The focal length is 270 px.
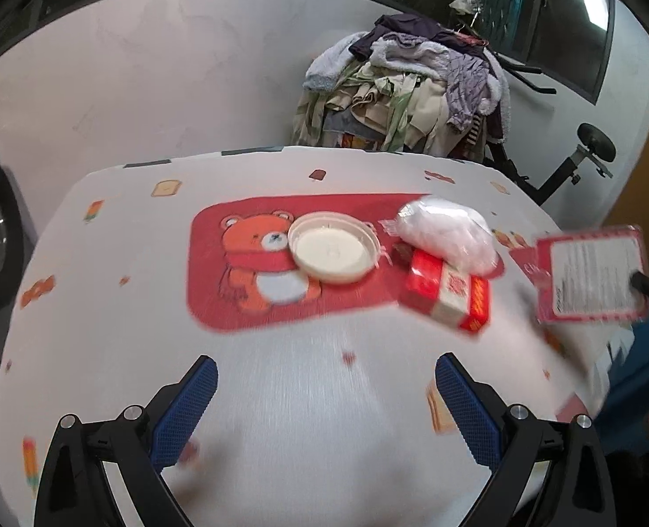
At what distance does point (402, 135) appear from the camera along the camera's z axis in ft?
2.304

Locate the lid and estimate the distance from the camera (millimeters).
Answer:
[333,252], 259 millimeters

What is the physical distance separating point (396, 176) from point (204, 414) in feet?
1.393

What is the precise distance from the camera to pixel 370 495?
124mm

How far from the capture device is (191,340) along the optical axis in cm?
18.4

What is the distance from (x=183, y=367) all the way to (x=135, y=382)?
0.043m

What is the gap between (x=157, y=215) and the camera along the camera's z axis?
0.277 meters

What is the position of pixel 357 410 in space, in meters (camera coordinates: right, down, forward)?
(0.023, 0.101, 0.167)

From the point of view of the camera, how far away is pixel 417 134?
69.6 centimetres

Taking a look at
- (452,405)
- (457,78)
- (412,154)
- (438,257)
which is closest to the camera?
(452,405)

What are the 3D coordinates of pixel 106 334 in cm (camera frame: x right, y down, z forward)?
(-18.5, 5.6, 16.7)

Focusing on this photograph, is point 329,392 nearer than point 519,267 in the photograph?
Yes

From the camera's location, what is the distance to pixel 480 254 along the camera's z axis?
0.742 feet

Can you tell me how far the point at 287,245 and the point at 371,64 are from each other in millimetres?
788

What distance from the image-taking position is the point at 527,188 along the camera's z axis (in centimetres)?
90.5

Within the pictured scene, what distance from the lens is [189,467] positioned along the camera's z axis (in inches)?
4.69

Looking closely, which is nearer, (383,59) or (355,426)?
(355,426)

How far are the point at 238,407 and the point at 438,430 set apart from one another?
0.479 feet
